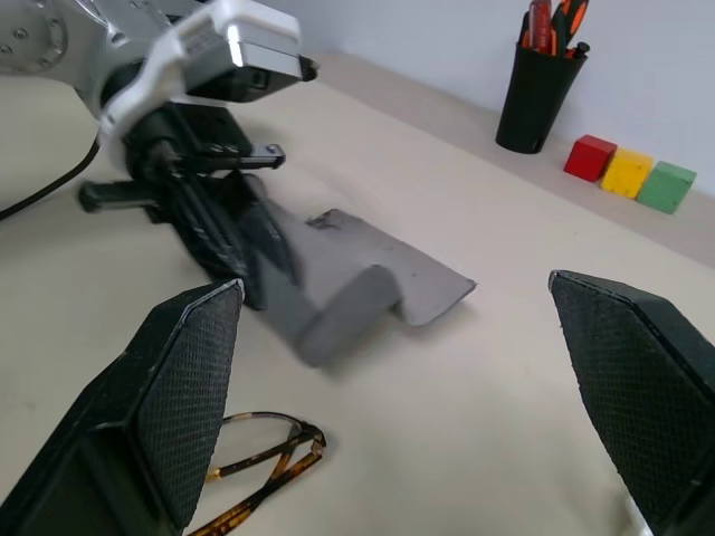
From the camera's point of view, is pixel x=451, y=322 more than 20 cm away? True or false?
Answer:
True
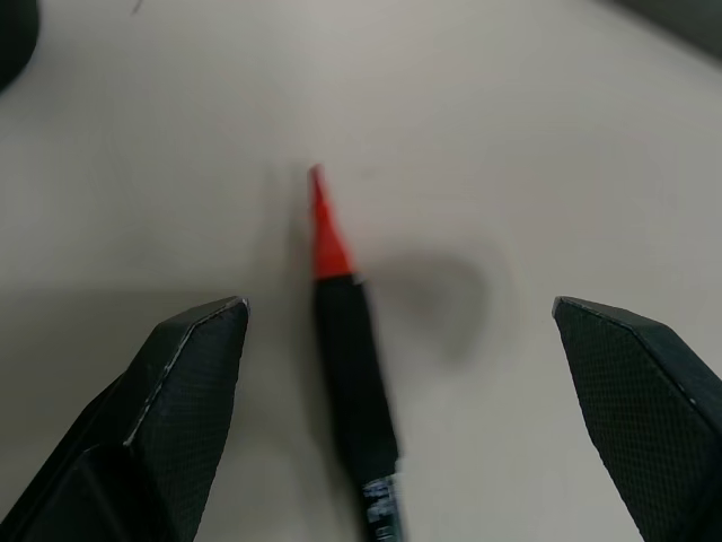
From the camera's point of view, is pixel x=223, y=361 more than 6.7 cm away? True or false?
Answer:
True
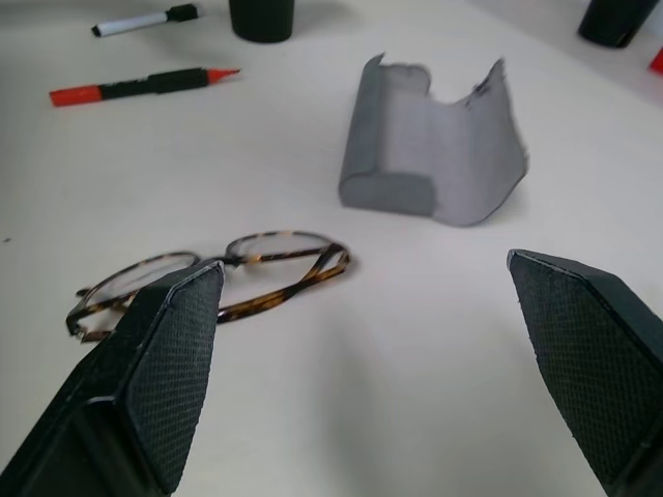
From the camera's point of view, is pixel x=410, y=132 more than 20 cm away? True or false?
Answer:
True
